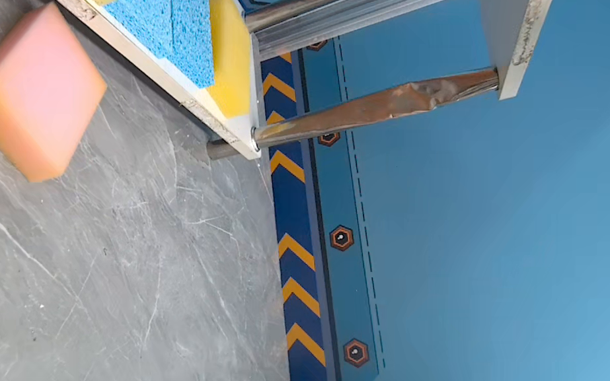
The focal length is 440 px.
**Question:** does the spot at x=603, y=245 sit closer to the lens than the pink sponge located at x=33, y=92 does
Answer yes or no.
**Answer:** no

**Question:** what depth is the spot at x=579, y=108 at
Report lengths in mm.
**Answer:** about 835 millimeters

**Question:** Which would the camera see as farther away: the spot at x=85, y=214 or the spot at x=213, y=211?
**Answer:** the spot at x=213, y=211

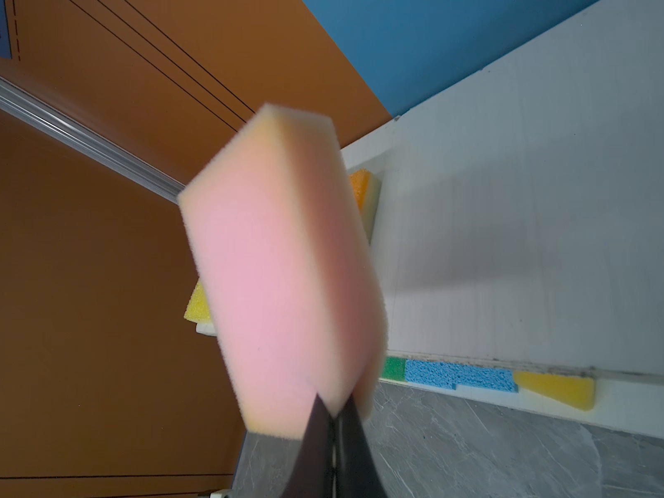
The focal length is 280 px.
**Question:** does the spot at x=93, y=27 sit closer to the lens than the pink sponge located at x=281, y=267 does
Answer yes or no.
**Answer:** no

**Question:** what depth is the spot at x=248, y=200 at
Report lengths in mm.
**Answer:** about 94 millimeters

**Question:** Which would the camera see as farther away: the spot at x=430, y=237 or the spot at x=25, y=141?
**Answer:** the spot at x=25, y=141

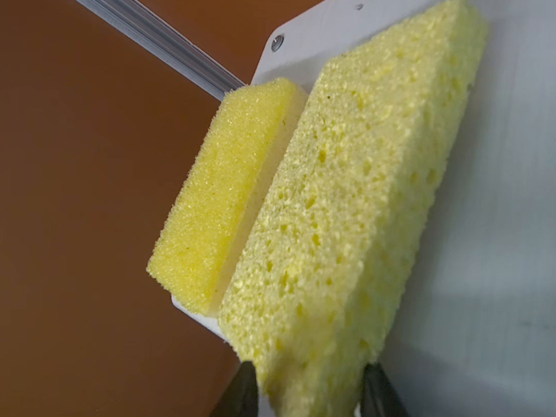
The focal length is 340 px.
**Question:** does the spot at x=35, y=150 sit closer to the lens than the coarse yellow sponge located at x=358, y=213 does
Answer yes or no.
**Answer:** no

**Question:** what depth is the smooth yellow sponge located at x=219, y=188 at
Report lengths in mm.
**Answer:** about 184 millimeters

**Question:** Which would the camera see as farther away: the spot at x=301, y=204 or the spot at x=134, y=277?
**Answer:** the spot at x=134, y=277

